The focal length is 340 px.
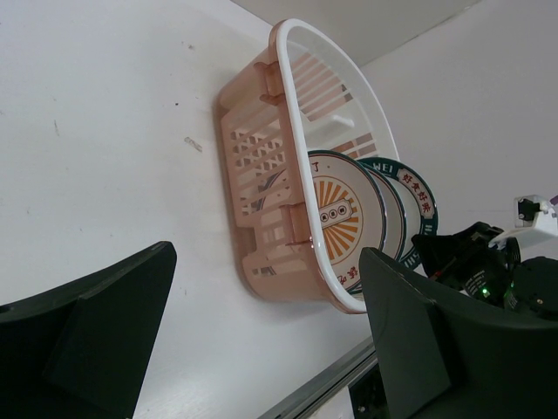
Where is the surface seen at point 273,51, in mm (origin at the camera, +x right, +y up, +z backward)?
(-7, 195, -414)

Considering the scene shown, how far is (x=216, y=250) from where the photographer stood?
1.549 feet

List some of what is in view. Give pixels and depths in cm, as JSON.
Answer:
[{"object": "dish rack", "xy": [251, 175], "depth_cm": 46.4}, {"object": "orange-centre plate", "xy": [336, 219], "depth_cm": 45.8}]

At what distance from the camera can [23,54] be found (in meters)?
0.34

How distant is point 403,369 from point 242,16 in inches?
28.24

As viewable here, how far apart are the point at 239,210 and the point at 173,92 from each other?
0.19 meters

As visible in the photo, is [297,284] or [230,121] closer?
[297,284]

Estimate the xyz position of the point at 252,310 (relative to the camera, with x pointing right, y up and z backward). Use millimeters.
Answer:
(-39, -141, -495)

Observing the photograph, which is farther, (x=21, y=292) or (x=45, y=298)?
(x=21, y=292)

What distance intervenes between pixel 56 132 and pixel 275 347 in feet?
1.30

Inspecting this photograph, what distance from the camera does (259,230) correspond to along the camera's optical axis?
45.1 cm

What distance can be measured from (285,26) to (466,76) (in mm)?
603

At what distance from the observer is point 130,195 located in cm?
39.5

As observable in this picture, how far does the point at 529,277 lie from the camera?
328mm

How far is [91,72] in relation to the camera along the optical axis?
396 mm

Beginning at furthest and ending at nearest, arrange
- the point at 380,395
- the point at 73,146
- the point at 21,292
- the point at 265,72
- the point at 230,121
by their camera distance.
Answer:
the point at 380,395
the point at 230,121
the point at 265,72
the point at 73,146
the point at 21,292

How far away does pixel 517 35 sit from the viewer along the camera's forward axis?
75.9 cm

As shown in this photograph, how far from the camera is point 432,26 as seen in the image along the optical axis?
33.72 inches
